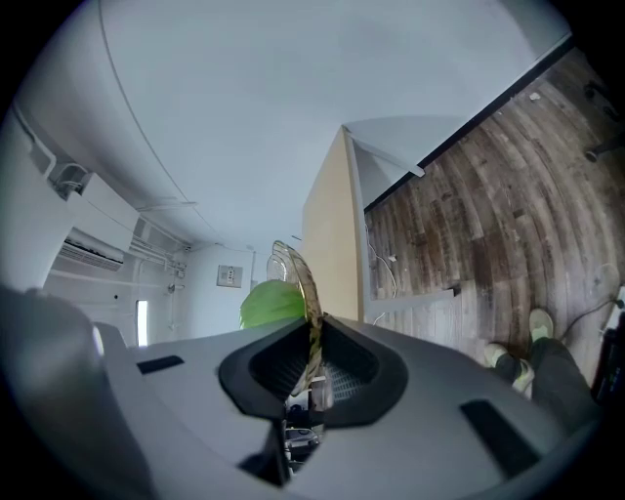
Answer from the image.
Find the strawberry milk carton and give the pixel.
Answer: I can't see the strawberry milk carton here.
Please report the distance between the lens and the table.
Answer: approximately 730 millimeters
